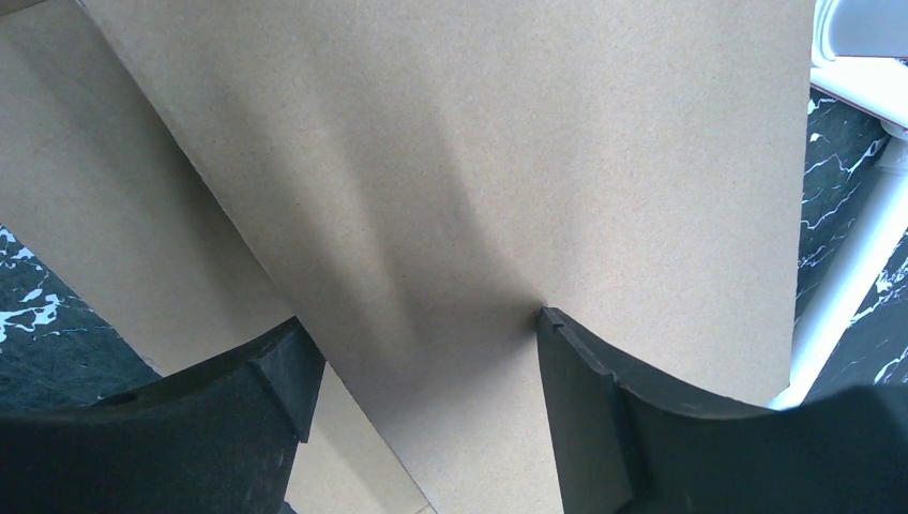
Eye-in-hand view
[request] Relative to my fingertips, how far to the side is the white pipe at <865, 251>? Report lengths in inches.
[reply] In the left-right direction, the white pipe at <865, 251> is displaced from the claw by 11 inches right.
[request] how far forward along the tool axis is the white pipe at <865, 251> relative to the finger tips
Report lengths in inches.
[reply] Counting only the direction the gripper points, the white pipe at <865, 251> is ahead of the jaw tips by 4 inches.
